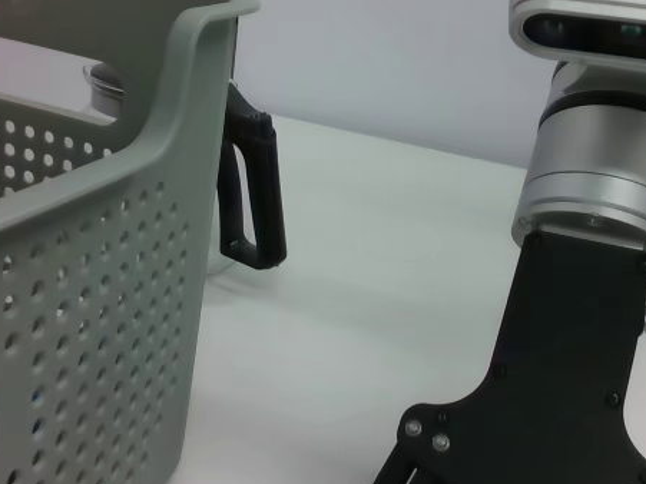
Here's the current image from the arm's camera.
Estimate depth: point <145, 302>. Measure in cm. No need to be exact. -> It's 28 centimeters away.
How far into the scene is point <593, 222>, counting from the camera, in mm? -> Around 277 millimeters.
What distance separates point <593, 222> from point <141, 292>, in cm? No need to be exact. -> It's about 14 centimeters.
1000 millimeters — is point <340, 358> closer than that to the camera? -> yep
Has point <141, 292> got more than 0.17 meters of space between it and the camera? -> yep
